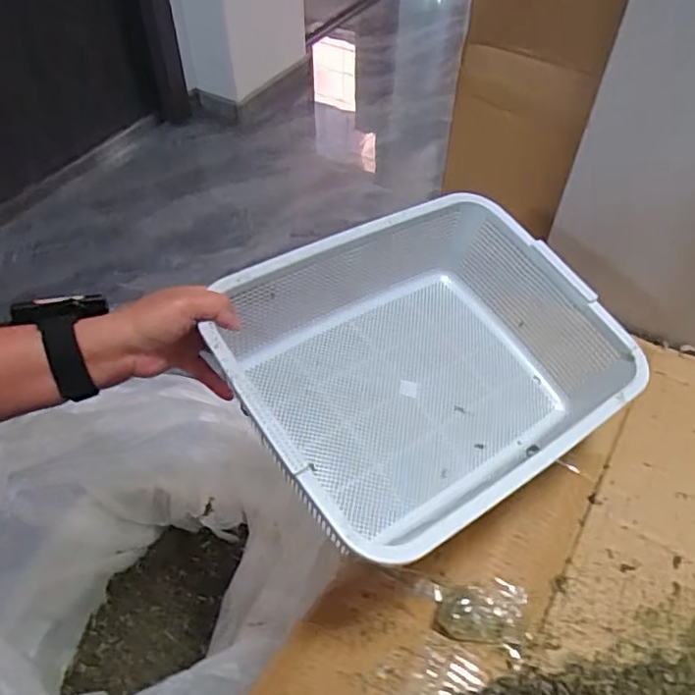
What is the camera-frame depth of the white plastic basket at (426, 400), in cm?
55.5
